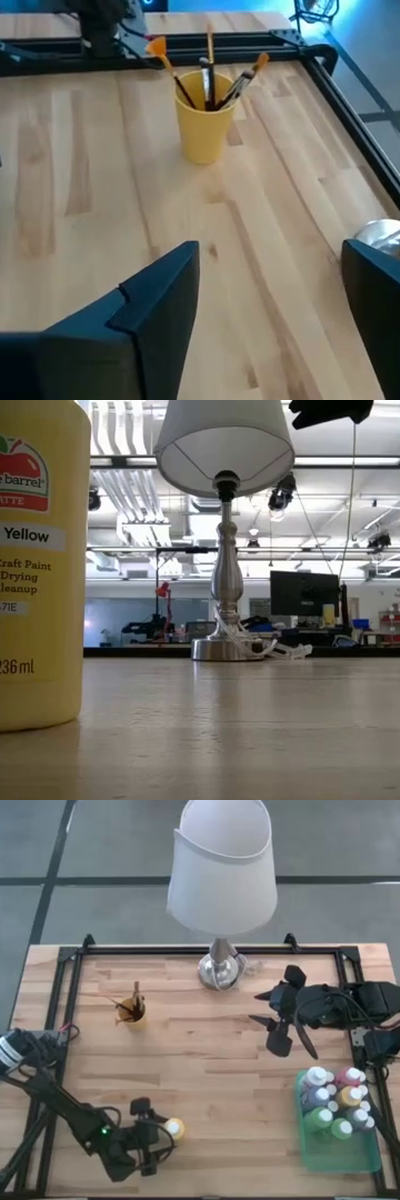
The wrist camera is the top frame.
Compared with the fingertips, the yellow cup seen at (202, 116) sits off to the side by 6 cm left.
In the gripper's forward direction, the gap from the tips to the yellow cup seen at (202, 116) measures 34 cm.
